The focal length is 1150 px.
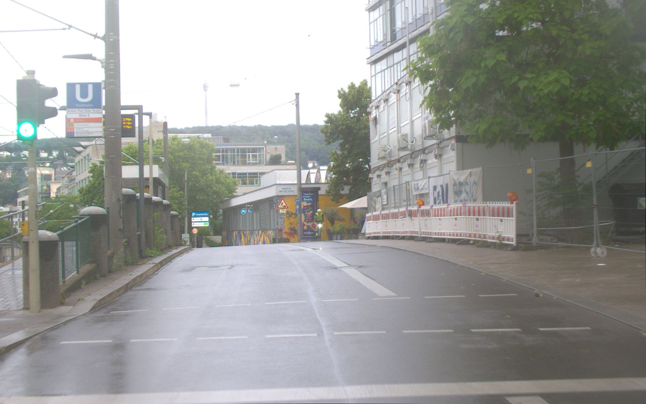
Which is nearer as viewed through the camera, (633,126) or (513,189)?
(633,126)

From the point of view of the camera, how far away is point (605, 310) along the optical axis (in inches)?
508

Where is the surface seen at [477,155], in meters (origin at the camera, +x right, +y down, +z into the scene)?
(4.44, -1.21, 32.65)

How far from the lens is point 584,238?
27.7m

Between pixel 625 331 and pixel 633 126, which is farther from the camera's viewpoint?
pixel 633 126

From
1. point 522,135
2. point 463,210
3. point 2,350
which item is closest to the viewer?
point 2,350

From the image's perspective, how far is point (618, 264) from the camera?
2002 cm

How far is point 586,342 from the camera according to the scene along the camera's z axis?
11522 mm

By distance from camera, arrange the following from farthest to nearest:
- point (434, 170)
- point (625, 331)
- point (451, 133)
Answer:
point (434, 170), point (451, 133), point (625, 331)

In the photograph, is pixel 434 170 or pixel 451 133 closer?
pixel 451 133

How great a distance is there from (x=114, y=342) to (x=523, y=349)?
13.5ft

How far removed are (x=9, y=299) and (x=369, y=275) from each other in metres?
6.40

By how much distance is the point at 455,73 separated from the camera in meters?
27.5

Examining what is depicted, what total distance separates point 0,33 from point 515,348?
15921 millimetres

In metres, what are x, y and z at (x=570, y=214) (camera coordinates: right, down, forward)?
(5.97, 0.41, 27.57)

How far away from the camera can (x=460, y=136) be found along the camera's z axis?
33.4m

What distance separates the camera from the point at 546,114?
88.2 ft

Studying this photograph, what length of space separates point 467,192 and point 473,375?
75.4 ft

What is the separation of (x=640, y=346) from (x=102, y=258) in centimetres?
1159

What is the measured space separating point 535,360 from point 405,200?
3326 centimetres

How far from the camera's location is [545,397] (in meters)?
8.27

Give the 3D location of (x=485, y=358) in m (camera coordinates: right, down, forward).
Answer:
(1.45, 1.40, 10.15)

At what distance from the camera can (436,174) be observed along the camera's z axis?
37.2m
